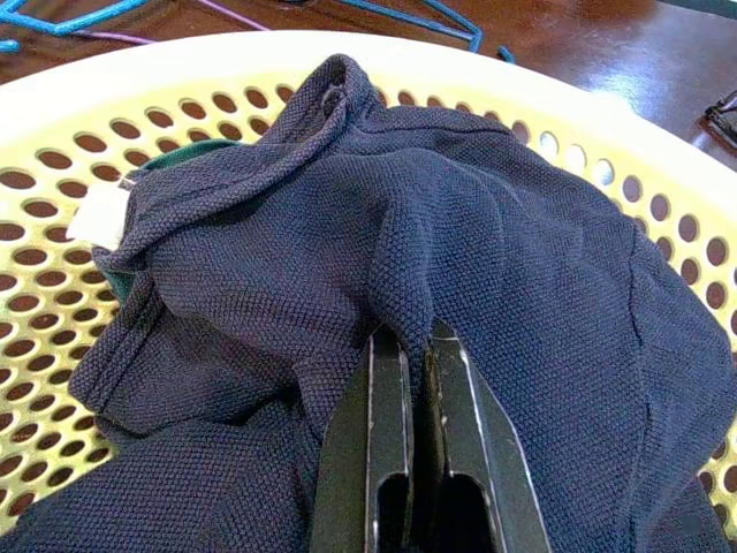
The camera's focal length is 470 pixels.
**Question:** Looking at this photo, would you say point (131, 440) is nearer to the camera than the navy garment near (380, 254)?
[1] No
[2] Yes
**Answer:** 1

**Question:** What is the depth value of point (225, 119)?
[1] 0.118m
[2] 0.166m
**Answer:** 2

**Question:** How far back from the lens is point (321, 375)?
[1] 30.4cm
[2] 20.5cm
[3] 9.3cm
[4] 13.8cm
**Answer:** 3

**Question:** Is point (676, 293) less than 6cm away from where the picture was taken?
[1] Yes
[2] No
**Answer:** 2

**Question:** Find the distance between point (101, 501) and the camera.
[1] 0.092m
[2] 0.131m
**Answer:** 1

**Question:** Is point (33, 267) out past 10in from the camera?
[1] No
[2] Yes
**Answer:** 1

